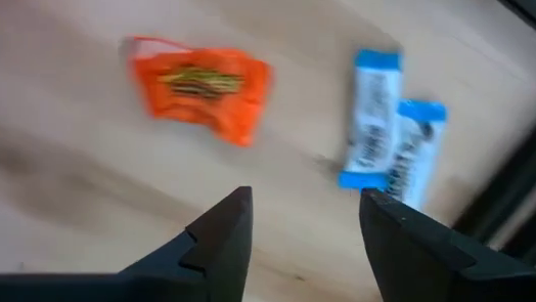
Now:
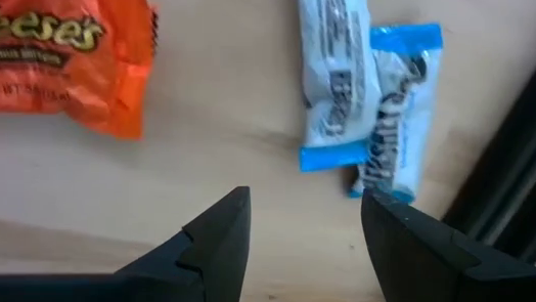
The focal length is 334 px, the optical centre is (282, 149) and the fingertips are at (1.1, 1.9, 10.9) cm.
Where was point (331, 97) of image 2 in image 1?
[367, 141]
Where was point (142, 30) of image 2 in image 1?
[263, 85]
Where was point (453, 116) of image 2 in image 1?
[453, 168]
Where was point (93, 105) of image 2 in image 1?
[226, 124]
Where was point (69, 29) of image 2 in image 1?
[225, 80]
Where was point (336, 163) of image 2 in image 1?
[363, 185]
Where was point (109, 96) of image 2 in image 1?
[235, 120]
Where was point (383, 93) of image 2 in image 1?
[402, 144]
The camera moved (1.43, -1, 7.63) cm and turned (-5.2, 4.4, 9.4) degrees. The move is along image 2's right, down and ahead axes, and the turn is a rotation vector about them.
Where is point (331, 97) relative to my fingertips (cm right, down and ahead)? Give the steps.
Match in image 1: (367, 141)
Lens distortion: small
With the camera's turn undone = (367, 141) rotated by (5.2, -4.4, -9.4) degrees = (336, 99)
Disparity in x = 336 - 331 = 5 px, too small to triangulate
Depth ≈ 13.5 cm
Right of the camera = (x - centre x) × depth / focal length = (331 - 282) × 13.5 / 334 = 2.0 cm
Down from the camera = (y - centre y) × depth / focal length = (97 - 149) × 13.5 / 334 = -2.1 cm
From the fingertips = (right, down, depth) - fingertips = (2.0, -2.1, 13.5) - (1.1, 1.9, 10.9) = (0.9, -4.0, 2.6) cm
Between the fingers? no
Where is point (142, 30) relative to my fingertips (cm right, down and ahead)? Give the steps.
Match in image 1: (263, 85)
Lens distortion: small
With the camera's turn undone = (263, 85) rotated by (5.2, -4.4, -9.4) degrees = (223, 59)
Disparity in x = 223 - 142 = 81 px
Pixels from centre = 223 - 282 = -59 px
Depth = (focal length × move right - pixels from centre × move ahead) / disparity = (334 × 1.43 - (-59) × 7.63) / 81 = (477.62 - (-450.17)) / 81 = 927.79 / 81 = 11.5 cm
Right of the camera = (x - centre x) × depth / focal length = (142 - 282) × 11.5 / 334 = -4.8 cm
Down from the camera = (y - centre y) × depth / focal length = (30 - 149) × 11.5 / 334 = -4.1 cm
From the fingertips = (right, down, depth) - fingertips = (-4.8, -4.1, 11.5) - (1.1, 1.9, 10.9) = (-5.9, -6.0, 0.6) cm
Between the fingers? no
